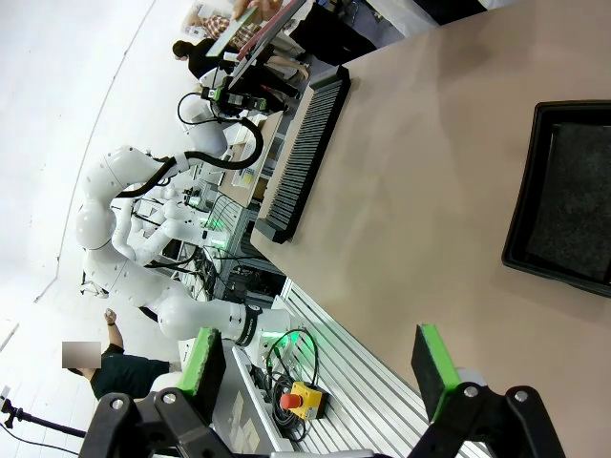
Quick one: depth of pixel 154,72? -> Approx. 4.155 metres
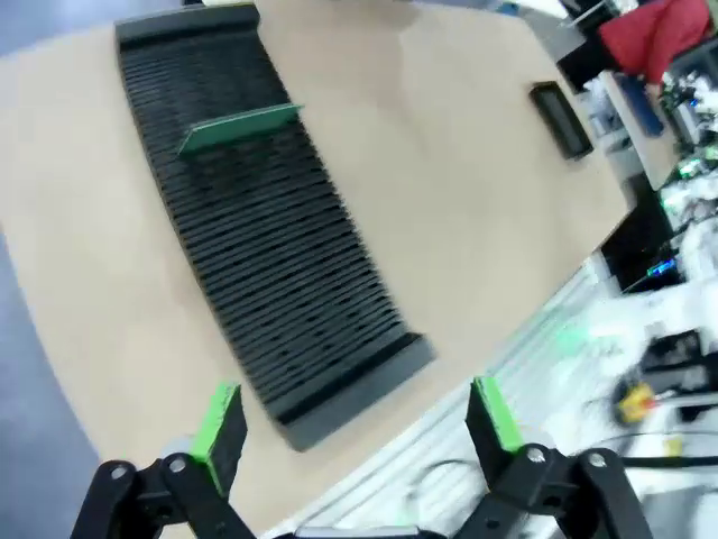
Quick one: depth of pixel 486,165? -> Approx. 0.603 metres
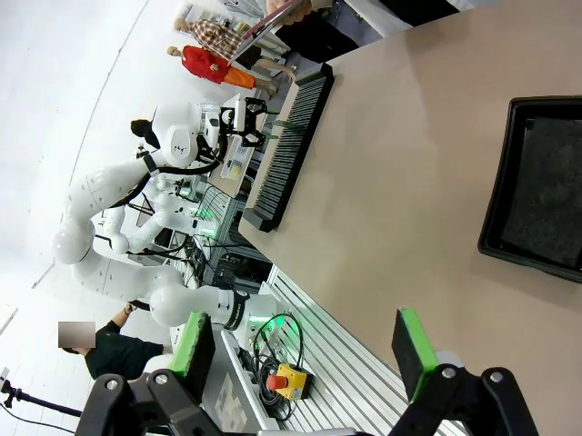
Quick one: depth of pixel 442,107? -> Approx. 0.455 metres
